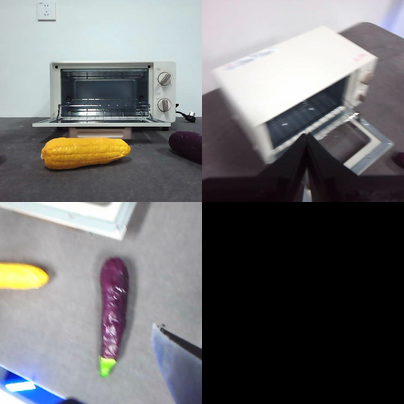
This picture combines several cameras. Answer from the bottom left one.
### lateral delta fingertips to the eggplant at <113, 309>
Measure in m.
right 0.066 m

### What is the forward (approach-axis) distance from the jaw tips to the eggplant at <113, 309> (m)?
0.206 m

